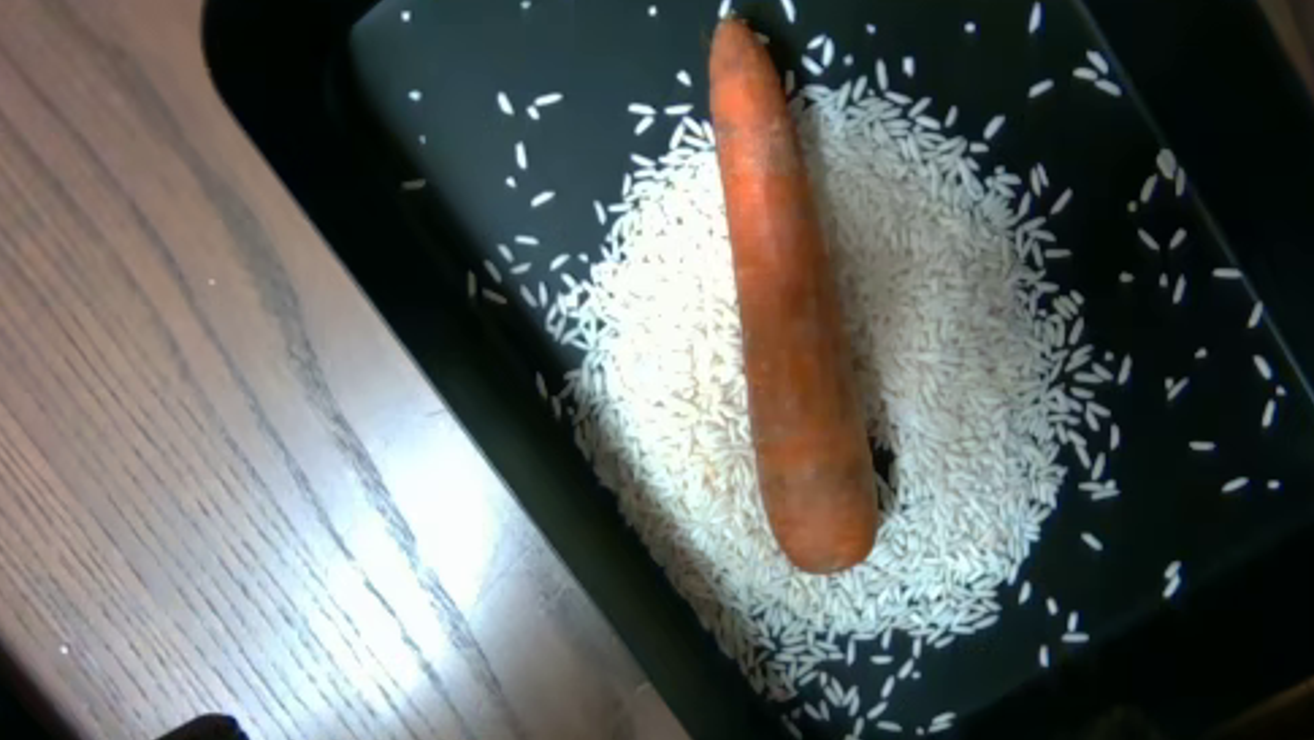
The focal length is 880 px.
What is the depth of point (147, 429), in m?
0.254
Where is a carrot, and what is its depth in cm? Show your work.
Position in the image: (808, 424)
Edges: (752, 30), (829, 569)
Apparent span = sqrt((829 - 752)**2 + (569 - 30)**2) = 544 px
Actual span ~ 12.9 cm
Distance from the camera = focal length * actual span / apparent span = 880 * 12.9 / 544 = 20.9 cm
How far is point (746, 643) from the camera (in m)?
0.248
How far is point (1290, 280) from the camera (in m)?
0.209
